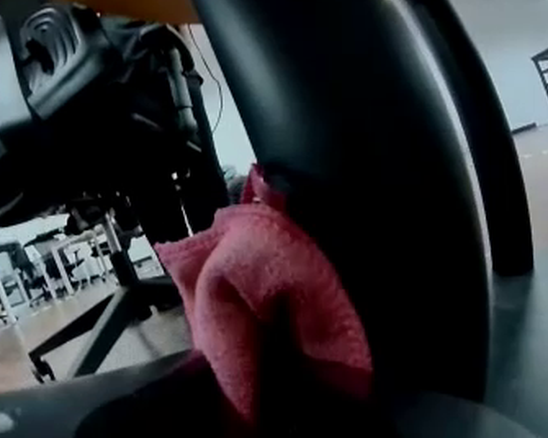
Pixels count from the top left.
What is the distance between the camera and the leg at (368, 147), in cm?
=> about 7.8 cm
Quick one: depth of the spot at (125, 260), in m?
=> about 0.530 m
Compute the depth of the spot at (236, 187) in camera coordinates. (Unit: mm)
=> about 2113 mm
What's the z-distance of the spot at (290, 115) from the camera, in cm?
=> about 9.6 cm
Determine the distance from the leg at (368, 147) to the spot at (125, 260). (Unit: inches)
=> about 24.1 in
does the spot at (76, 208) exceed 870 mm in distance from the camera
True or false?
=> false
